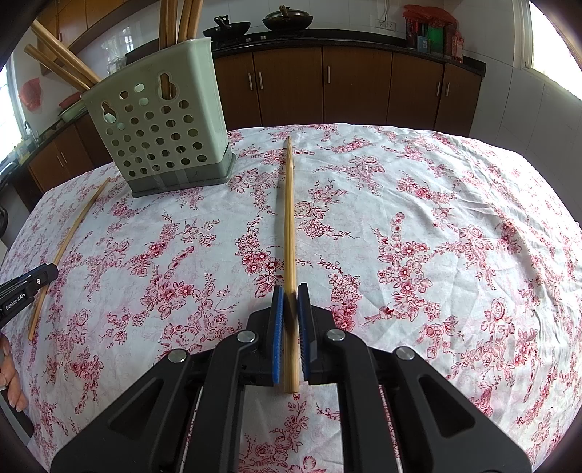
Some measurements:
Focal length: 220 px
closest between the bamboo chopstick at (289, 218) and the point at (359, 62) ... the bamboo chopstick at (289, 218)
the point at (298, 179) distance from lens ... 21.0 cm
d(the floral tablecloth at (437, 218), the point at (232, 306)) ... 17.9 cm
